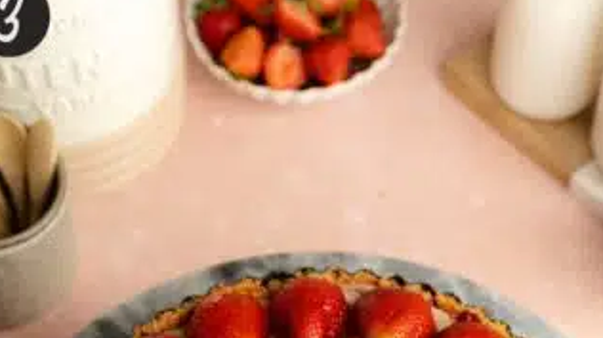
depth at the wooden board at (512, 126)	41.7 in.
